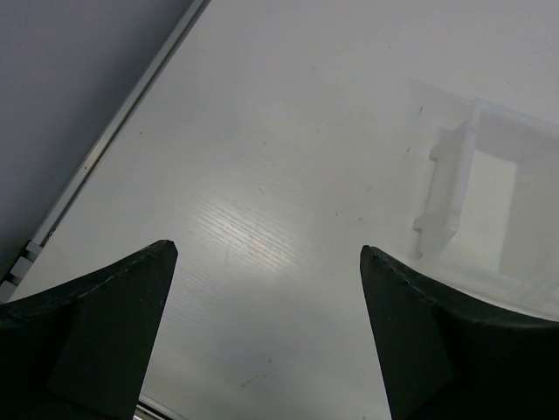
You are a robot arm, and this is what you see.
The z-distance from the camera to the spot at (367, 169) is 40.0 cm.
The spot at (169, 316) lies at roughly 35.7 cm from the camera.
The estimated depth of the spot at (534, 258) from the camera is 35.6 cm.
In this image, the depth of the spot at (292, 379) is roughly 35.5 cm.
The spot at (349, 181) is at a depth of 39.6 cm.
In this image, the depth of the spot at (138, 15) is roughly 39.7 cm.
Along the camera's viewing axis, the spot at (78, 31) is 33.6 cm out.
